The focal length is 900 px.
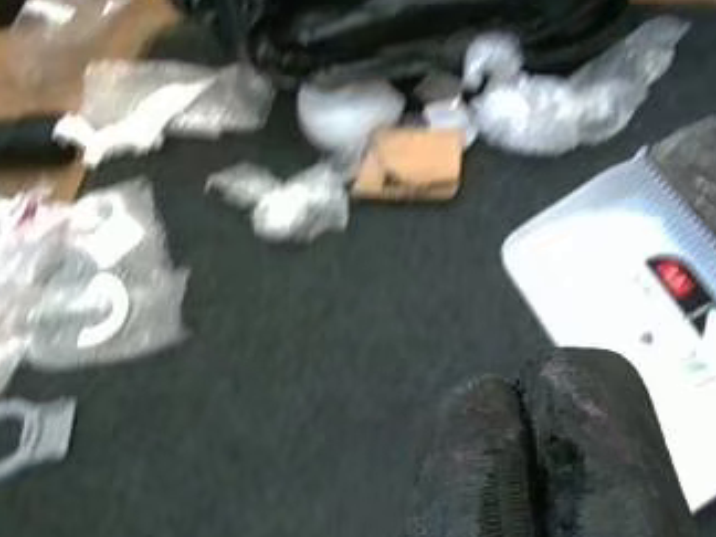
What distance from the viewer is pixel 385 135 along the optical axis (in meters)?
0.809

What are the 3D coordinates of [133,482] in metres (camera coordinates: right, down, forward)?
(-0.162, 0.158, 0.695)

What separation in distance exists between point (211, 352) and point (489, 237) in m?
0.242

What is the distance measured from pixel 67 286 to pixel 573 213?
428 millimetres

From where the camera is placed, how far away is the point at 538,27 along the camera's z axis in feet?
2.517

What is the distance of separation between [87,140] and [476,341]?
44.3cm

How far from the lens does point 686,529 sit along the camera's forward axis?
0.066 m

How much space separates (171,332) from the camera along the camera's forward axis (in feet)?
2.484

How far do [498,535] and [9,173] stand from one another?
937 mm

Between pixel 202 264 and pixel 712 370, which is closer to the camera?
pixel 712 370

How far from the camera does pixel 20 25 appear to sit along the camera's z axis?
101.8cm

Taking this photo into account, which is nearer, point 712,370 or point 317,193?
point 712,370

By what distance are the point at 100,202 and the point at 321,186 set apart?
0.211 metres

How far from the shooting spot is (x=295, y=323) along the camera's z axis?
2.417 ft

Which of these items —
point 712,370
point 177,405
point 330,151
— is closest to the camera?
point 712,370

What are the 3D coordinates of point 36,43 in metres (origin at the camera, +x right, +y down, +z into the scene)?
(-0.334, -0.238, 0.997)

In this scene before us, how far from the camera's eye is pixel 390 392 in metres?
0.684

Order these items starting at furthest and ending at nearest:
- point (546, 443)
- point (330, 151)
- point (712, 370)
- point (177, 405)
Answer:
point (330, 151), point (177, 405), point (712, 370), point (546, 443)

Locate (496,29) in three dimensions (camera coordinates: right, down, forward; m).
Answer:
(0.119, -0.205, 0.764)

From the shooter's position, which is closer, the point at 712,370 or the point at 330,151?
the point at 712,370

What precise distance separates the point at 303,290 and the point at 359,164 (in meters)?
0.131

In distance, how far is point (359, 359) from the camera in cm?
70.5

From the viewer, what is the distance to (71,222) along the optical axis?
83.7cm
